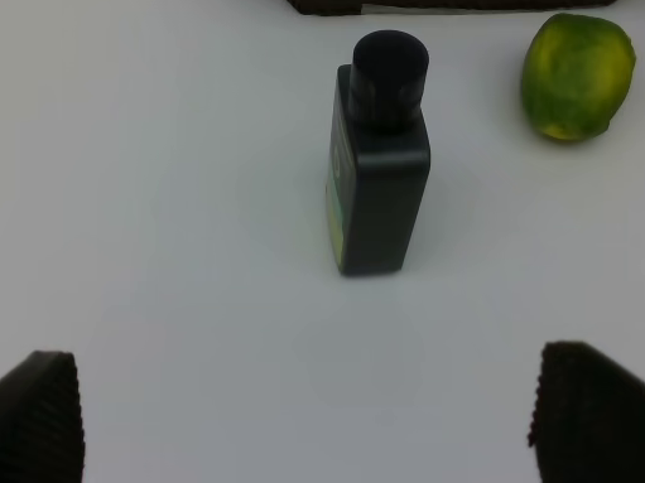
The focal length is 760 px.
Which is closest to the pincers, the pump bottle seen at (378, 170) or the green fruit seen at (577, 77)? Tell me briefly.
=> The answer is the pump bottle.
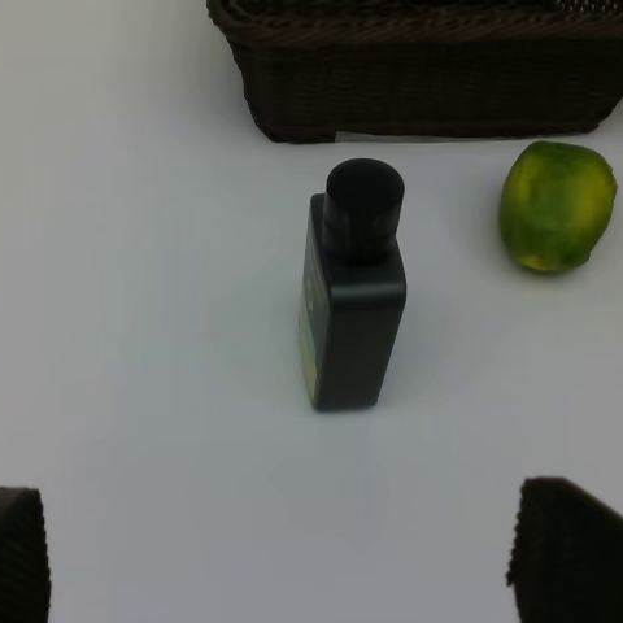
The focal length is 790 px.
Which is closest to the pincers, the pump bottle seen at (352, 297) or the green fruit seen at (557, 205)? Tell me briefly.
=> The answer is the pump bottle.
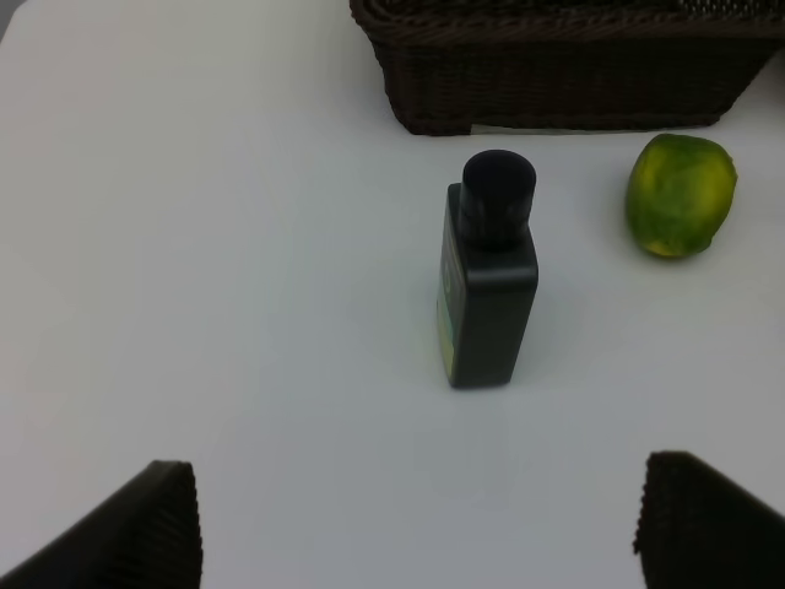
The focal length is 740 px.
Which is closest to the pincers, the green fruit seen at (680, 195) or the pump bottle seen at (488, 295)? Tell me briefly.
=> The answer is the pump bottle.
